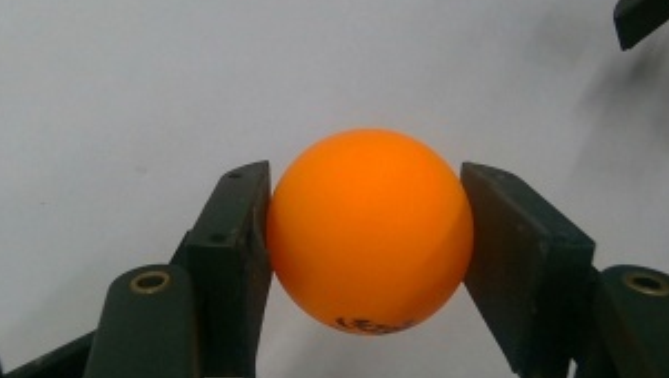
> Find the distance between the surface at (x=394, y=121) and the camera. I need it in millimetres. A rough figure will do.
about 214 mm
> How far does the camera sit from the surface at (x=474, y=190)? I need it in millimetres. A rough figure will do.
about 99 mm
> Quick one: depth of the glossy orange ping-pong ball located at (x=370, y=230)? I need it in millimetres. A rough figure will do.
about 82 mm
